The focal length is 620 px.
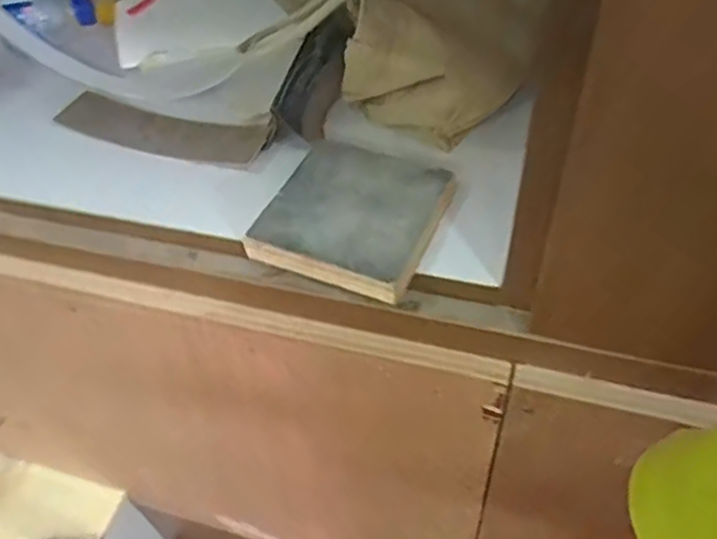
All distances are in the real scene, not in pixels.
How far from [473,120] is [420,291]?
0.149 meters

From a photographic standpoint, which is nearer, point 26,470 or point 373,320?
point 373,320

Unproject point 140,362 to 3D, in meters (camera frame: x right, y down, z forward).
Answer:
(-0.198, 0.084, 0.567)

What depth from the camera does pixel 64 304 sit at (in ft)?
1.694

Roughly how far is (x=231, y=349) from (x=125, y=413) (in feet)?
0.773

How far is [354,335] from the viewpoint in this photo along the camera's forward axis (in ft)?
1.464

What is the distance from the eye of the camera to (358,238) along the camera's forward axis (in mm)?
408

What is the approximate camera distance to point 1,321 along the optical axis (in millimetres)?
578

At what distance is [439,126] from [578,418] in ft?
0.771

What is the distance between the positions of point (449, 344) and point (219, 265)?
174mm

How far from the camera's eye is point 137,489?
2.901ft

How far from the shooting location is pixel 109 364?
0.581m

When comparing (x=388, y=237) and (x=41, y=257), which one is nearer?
(x=388, y=237)

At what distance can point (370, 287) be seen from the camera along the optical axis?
394 millimetres

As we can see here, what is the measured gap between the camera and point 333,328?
1.479 feet

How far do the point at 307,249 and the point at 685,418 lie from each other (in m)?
0.260

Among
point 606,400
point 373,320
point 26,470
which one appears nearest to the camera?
point 606,400

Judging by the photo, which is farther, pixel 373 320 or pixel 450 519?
pixel 450 519

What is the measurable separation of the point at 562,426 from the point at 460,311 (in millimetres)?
111

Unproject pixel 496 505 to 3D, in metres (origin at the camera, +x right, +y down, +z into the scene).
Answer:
(0.125, 0.213, 0.564)

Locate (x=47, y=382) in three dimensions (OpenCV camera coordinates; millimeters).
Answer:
(-327, 119, 656)

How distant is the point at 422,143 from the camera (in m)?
0.503

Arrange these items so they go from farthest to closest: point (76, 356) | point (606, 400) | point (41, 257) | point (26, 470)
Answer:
point (26, 470), point (76, 356), point (41, 257), point (606, 400)
